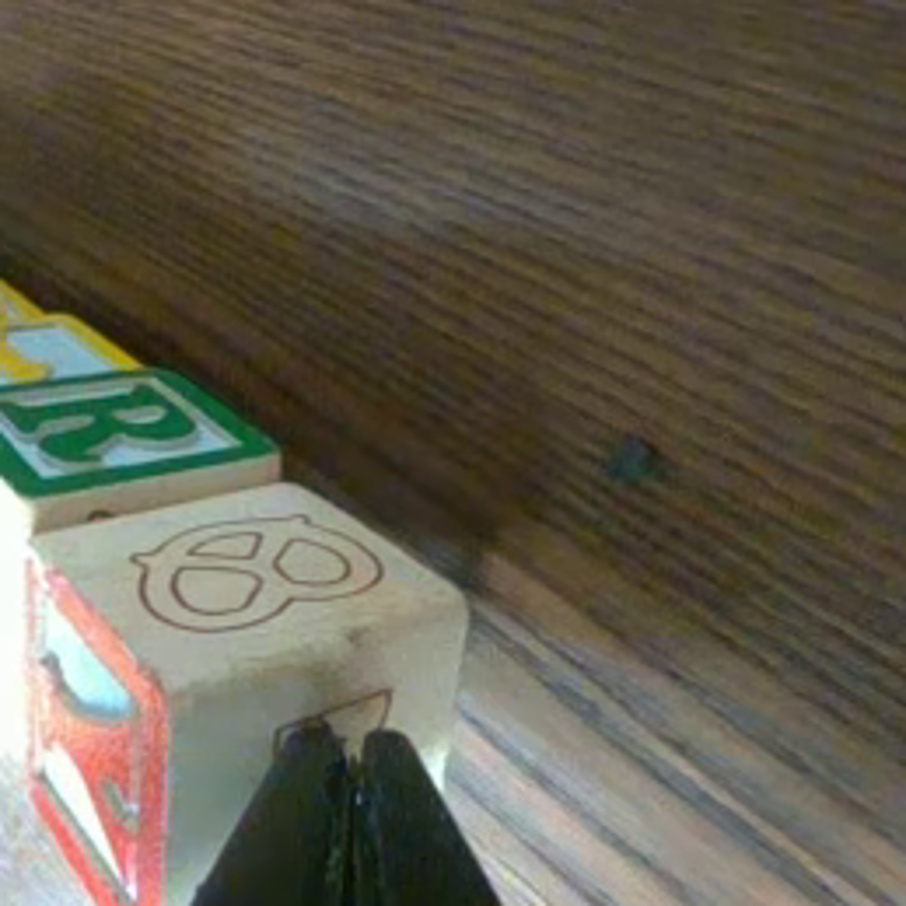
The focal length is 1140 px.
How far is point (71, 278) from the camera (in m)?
0.181
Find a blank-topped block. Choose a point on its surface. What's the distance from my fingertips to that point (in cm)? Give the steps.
Where the fingertips would meet: pixel (338, 784), depth ≈ 9.5 cm
Blank-topped block: pixel (236, 617), depth ≈ 10.0 cm
Ahead = object depth − fingertip depth = 10.0 − 9.5 = 0.5 cm
Right of the fingertips ≈ -0.9 cm
Down from the fingertips ≈ -1.3 cm
Distance = √(ahead² + right² + down²) = √(0.5² + (-0.9)² + (-1.3)²) = 1.7 cm
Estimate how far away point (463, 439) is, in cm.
12.3
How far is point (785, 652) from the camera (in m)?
0.098
